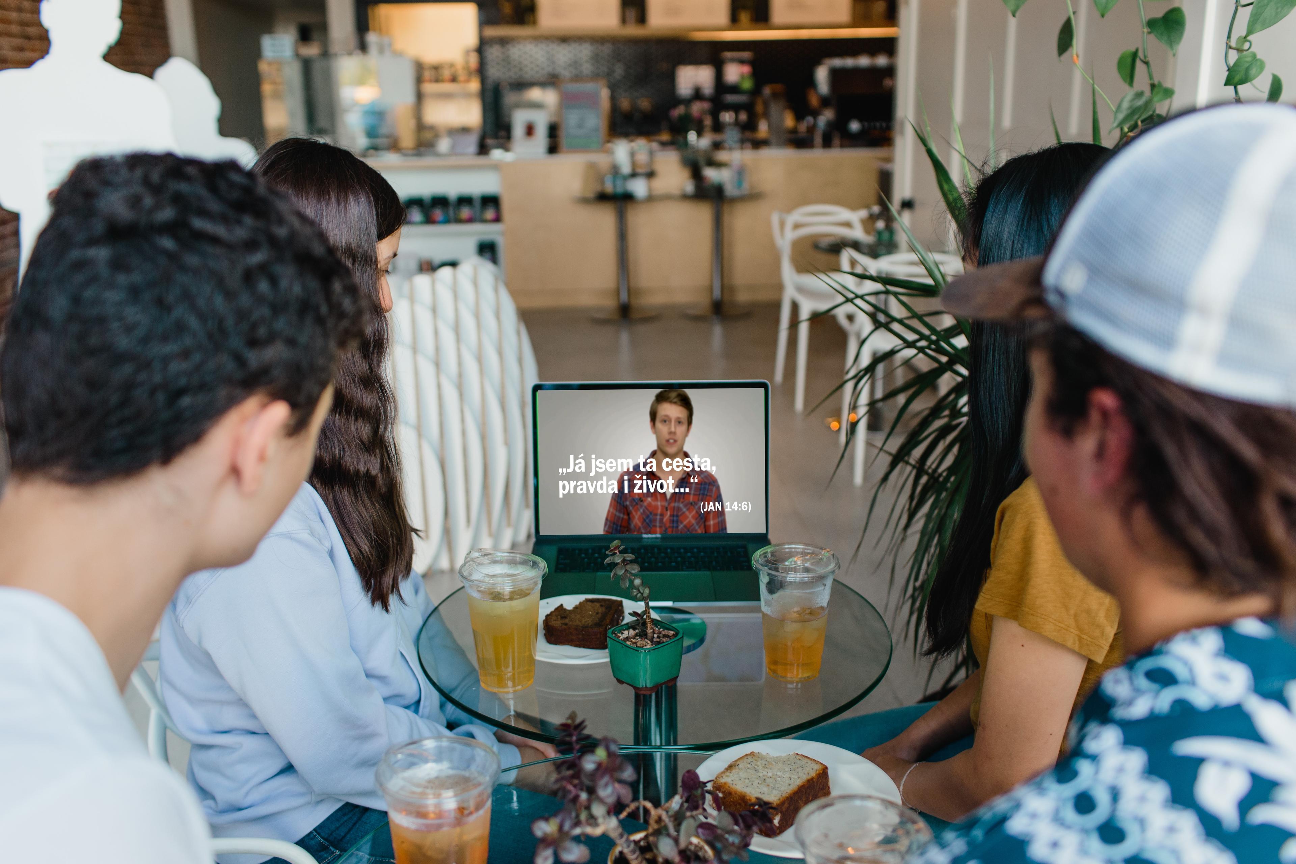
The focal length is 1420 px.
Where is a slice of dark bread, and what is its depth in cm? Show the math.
Location: (773, 785)
Edge pixels: (712, 786), (827, 784)
Span in pixels = sqrt((827 - 712)^2 + (786 - 784)^2) = 115 px
Real span ≈ 10.6 cm
Depth = focal length * real span / span in pixels = 1420 * 10.6 / 115 = 130.9 cm
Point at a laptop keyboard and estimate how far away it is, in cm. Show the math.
Location: (658, 559)
Edge pixels: (558, 561), (749, 559)
Span in pixels = sqrt((749 - 558)^2 + (561 - 559)^2) = 191 px
Real span ≈ 23.9 cm
Depth = focal length * real span / span in pixels = 1420 * 23.9 / 191 = 177.7 cm
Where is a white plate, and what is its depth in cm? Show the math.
Location: (827, 757)
Edge pixels: (697, 775), (889, 777)
Span in pixels = sqrt((889 - 697)^2 + (777 - 775)^2) = 192 px
Real span ≈ 18.3 cm
Depth = focal length * real span / span in pixels = 1420 * 18.3 / 192 = 135.3 cm
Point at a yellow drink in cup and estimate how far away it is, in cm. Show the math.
Location: (503, 616)
Edge pixels: (499, 549), (508, 692)
Span in pixels = sqrt((508 - 499)^2 + (692 - 549)^2) = 143 px
Real span ≈ 14.6 cm
Depth = focal length * real span / span in pixels = 1420 * 14.6 / 143 = 145.0 cm
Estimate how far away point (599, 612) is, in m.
1.559
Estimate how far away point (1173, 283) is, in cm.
82.2
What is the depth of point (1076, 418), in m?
0.892
